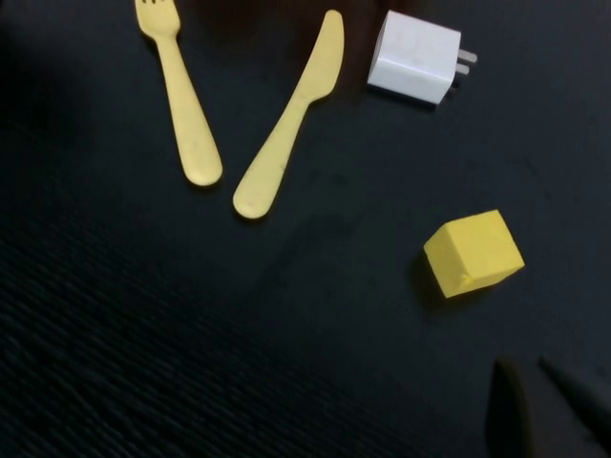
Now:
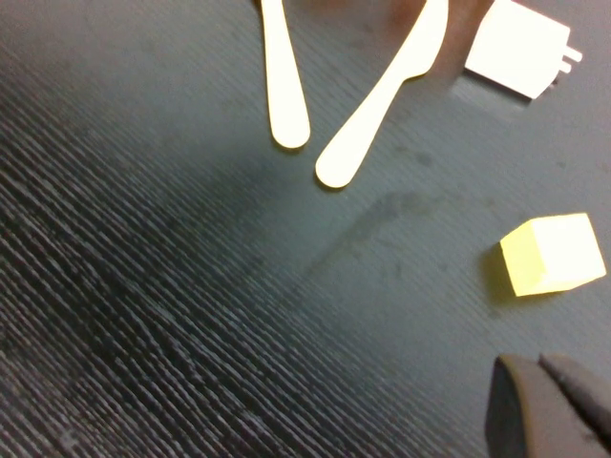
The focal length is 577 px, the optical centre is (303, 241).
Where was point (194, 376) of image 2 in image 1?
[133, 434]
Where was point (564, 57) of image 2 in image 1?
[459, 60]
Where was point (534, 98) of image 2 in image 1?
[437, 103]
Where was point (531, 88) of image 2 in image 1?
[433, 94]
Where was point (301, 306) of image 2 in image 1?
[235, 344]
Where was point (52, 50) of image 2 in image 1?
out of view
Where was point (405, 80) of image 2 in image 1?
[310, 104]
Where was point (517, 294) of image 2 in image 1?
[446, 296]
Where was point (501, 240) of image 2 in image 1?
[424, 246]
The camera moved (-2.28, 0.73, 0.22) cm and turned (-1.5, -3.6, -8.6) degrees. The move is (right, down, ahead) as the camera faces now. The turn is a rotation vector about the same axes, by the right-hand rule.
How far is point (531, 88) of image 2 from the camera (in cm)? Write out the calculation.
Same point in image 1: (433, 94)
Lens distortion: small
Without the rotation = (433, 94) rotated by (1.5, 3.6, 8.6) degrees = (495, 100)
Disparity in x = 495 − 531 = -36 px
Pixels from centre = 495 − 303 = 192 px
Depth = (focal length × move right − pixels from centre × move ahead) / disparity = (577 × (-2.28) − 192 × 0.22) / (-36) = (-1315.56 − 42.24) / (-36) = -1357.8 / (-36) = 37.7 cm
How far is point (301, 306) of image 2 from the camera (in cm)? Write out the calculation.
Same point in image 1: (235, 344)
Lens distortion: small
Without the rotation = (235, 344) rotated by (1.5, 3.6, 8.6) degrees = (258, 319)
Disparity in x = 258 − 301 = -43 px
Pixels from centre = 258 − 303 = -45 px
Depth = (focal length × move right − pixels from centre × move ahead) / disparity = (577 × (-2.28) − (-45) × 0.22) / (-43) = (-1315.56 − (-9.9)) / (-43) = -1305.66 / (-43) = 30.4 cm
